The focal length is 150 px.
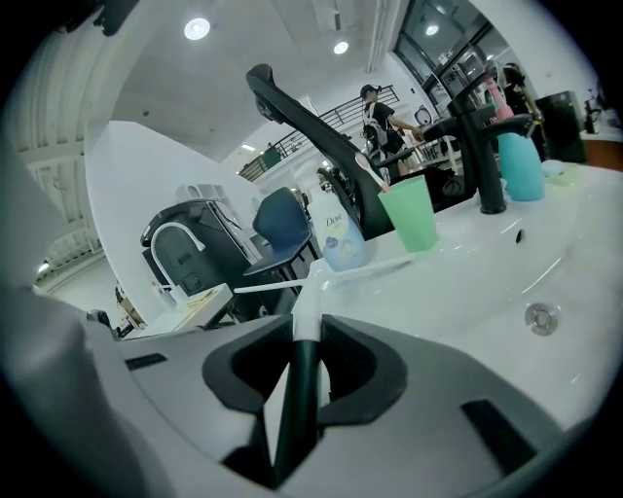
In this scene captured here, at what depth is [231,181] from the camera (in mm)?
3079

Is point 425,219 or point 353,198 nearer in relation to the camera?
point 425,219

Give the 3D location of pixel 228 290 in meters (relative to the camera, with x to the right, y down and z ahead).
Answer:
(-0.290, 0.158, 0.469)

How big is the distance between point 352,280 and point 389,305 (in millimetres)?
70

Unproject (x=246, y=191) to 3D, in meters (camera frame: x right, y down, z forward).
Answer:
(-1.653, -1.417, 3.521)

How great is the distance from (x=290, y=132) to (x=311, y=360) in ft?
20.578

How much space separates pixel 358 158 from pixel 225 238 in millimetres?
1018

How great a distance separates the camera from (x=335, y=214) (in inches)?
7.51

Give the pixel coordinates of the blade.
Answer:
[281, 283]

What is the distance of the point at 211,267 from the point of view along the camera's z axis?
78.5 centimetres

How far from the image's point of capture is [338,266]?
0.210m

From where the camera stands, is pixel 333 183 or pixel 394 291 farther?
pixel 333 183

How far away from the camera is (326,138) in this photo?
29.2 centimetres

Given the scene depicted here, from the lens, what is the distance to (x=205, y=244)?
31.48 inches

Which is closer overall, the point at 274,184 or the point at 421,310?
the point at 421,310

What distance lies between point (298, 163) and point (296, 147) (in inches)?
25.27

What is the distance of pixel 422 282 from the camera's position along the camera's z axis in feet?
0.436

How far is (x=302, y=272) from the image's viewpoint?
1612mm
